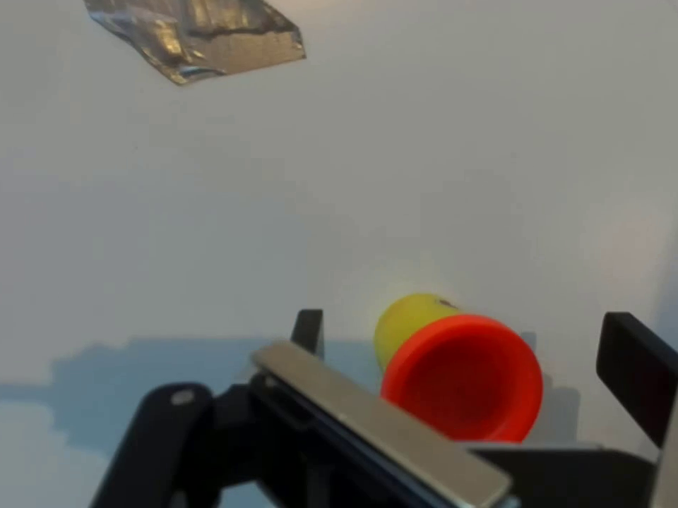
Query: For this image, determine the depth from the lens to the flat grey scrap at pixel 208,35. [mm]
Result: 174
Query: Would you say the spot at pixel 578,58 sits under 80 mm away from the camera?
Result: No
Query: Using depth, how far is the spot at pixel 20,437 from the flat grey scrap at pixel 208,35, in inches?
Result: 6.3
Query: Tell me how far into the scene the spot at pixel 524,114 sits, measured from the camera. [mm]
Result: 190
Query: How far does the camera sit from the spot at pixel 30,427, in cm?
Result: 19.8
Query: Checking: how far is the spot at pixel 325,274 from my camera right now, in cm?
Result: 19.6
